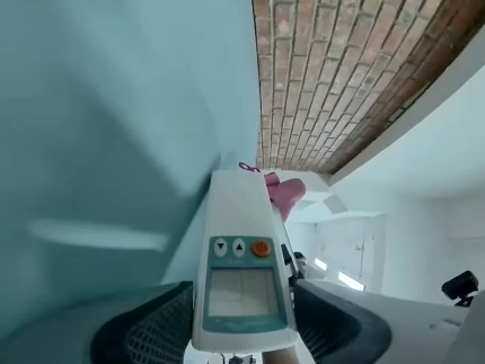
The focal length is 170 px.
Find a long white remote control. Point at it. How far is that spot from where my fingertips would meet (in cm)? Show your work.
Where the fingertips would meet: pixel (254, 278), depth ~ 11.0 cm
Long white remote control: pixel (242, 266), depth ~ 9.1 cm
Ahead = object depth - fingertip depth = 9.1 - 11.0 = -1.9 cm
Right of the fingertips ~ -0.8 cm
Down from the fingertips ~ -1.6 cm
Total distance = sqrt(ahead**2 + right**2 + down**2) = sqrt((-1.9)**2 + (-0.8)**2 + (-1.6)**2) = 2.6 cm
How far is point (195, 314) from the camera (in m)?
0.08
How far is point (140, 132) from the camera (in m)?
0.08
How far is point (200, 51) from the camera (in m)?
0.13
